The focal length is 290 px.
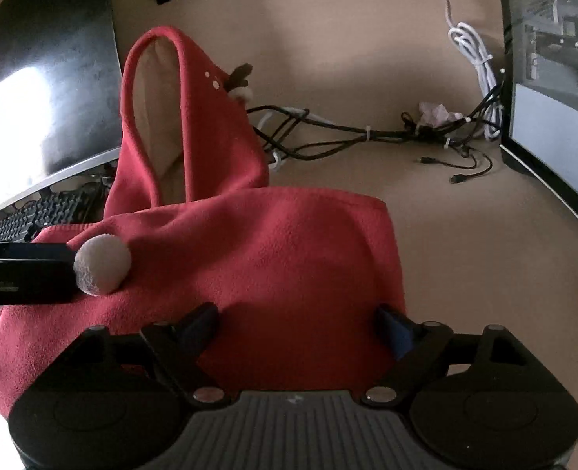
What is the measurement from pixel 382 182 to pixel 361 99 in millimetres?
150

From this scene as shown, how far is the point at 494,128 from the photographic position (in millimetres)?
348

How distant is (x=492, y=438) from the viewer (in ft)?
0.117

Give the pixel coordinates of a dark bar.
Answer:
(21,273)

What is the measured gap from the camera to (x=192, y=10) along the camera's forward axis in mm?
324

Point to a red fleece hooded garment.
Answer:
(276, 257)

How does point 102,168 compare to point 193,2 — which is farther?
point 102,168

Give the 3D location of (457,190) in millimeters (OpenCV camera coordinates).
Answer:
(194, -52, 296)

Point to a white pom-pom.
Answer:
(102, 265)

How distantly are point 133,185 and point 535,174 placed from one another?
467mm

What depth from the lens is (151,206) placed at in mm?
267

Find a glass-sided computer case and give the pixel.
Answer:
[558, 73]

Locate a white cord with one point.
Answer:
(476, 53)

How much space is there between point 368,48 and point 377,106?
0.299 ft

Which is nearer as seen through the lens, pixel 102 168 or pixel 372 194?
pixel 372 194

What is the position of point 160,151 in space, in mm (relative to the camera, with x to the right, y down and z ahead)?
(-131, -86, 271)

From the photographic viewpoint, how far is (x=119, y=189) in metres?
0.276

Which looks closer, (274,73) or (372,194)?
(372,194)

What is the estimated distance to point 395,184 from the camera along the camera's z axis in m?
0.325

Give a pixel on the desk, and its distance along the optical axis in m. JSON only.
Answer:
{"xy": [468, 249], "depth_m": 0.225}

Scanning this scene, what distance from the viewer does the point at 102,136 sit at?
32.5 centimetres

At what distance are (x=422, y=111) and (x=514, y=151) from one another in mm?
149

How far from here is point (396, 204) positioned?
29.5 centimetres
